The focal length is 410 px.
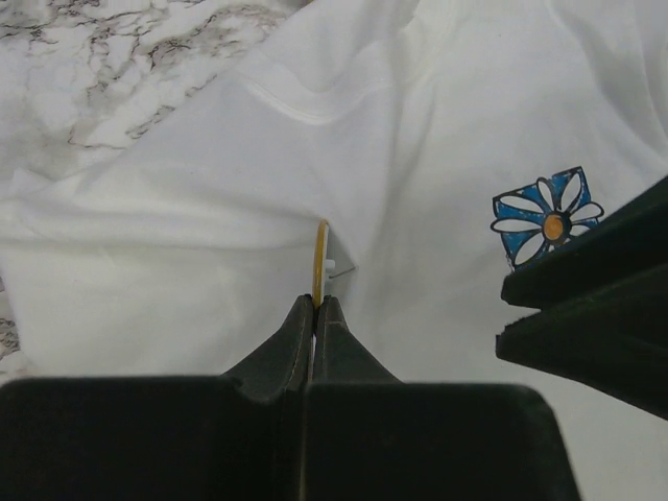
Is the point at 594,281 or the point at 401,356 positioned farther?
the point at 401,356

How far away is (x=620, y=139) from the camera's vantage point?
28.9 cm

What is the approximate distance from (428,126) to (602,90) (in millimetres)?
134

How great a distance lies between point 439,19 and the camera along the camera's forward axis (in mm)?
277

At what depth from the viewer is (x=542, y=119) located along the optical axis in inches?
11.03

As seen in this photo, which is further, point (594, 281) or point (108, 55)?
point (108, 55)

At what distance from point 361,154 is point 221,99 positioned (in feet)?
0.291

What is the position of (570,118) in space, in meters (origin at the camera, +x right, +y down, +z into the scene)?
(0.164, -0.096, 0.283)

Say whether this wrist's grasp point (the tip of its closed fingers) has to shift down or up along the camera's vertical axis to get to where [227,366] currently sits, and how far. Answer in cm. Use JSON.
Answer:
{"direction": "down", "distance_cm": 4.2}

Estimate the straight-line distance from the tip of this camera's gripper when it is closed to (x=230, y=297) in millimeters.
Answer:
93

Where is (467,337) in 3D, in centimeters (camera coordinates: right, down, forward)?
(8.2, 5.2, 25.7)

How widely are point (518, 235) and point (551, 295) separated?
11.3cm

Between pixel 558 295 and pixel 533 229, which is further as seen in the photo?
pixel 533 229

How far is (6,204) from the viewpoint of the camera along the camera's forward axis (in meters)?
0.214

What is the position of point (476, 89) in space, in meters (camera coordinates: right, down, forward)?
(0.094, -0.112, 0.274)

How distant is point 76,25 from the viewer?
0.237m

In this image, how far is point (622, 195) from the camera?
0.286m

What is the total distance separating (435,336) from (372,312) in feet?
0.142

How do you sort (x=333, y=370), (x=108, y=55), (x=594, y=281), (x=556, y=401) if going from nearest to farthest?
(x=333, y=370) → (x=594, y=281) → (x=108, y=55) → (x=556, y=401)

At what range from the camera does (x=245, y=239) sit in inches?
9.01

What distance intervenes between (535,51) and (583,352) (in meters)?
0.236

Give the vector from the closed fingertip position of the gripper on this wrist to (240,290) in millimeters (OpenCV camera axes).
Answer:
(-47, 1, 79)

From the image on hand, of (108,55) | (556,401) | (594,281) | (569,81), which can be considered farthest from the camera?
(569,81)

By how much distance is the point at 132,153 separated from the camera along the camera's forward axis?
22.6 centimetres

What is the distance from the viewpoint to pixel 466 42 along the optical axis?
0.909ft

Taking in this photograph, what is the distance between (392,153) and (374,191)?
2.9 centimetres

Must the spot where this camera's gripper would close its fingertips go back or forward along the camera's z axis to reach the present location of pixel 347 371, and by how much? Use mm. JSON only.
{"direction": "back", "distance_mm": 67}
